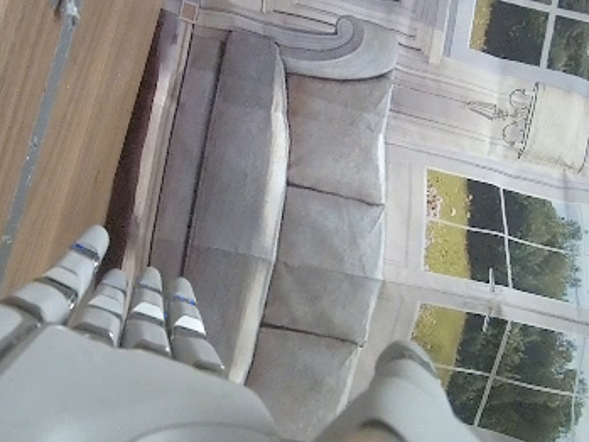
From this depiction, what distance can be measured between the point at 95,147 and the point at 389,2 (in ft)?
1.540

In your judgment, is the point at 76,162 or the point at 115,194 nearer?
the point at 76,162

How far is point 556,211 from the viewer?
2.131ft

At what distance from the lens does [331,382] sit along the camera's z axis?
51.8 cm

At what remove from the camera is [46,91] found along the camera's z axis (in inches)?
8.89

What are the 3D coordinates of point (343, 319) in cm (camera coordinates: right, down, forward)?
(6.2, 12.4, 51.7)

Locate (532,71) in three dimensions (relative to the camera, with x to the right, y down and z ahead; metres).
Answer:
(0.341, -0.199, 0.669)

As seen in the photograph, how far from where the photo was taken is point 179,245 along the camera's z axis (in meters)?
0.470

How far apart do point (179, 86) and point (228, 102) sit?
0.070 m

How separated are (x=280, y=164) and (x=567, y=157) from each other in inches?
17.89

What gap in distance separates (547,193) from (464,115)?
0.543ft

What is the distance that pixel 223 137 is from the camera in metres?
0.511

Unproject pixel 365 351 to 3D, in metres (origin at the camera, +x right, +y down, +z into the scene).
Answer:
(0.092, 0.166, 0.526)

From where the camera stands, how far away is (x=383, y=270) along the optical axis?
526mm

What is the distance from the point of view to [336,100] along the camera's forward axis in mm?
579

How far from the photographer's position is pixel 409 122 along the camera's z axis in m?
0.611

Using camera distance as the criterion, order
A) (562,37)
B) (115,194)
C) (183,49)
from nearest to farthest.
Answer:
(115,194) → (183,49) → (562,37)

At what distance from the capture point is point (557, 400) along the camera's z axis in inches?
22.48

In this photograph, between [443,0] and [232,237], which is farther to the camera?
[443,0]

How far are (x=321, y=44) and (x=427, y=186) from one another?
239 mm

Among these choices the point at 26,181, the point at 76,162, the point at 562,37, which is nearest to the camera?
the point at 26,181

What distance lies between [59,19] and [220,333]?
36.0 centimetres
